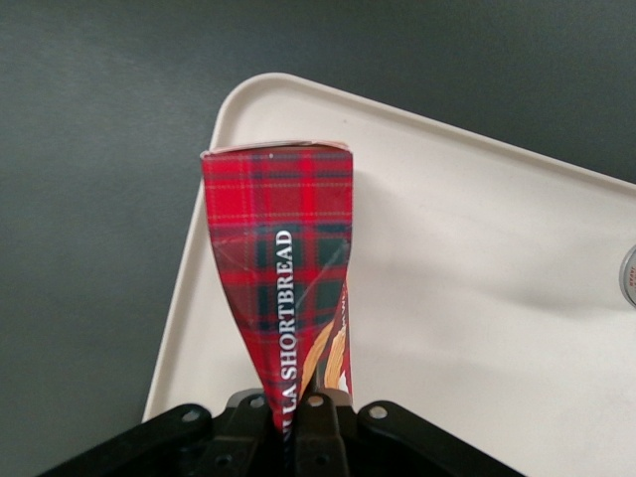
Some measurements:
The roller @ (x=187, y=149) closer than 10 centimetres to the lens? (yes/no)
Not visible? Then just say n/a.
n/a
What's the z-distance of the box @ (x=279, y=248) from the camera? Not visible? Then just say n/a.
About 10.7 centimetres
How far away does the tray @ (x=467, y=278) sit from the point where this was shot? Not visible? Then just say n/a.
About 24.7 centimetres
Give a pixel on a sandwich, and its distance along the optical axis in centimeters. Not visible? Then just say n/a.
n/a
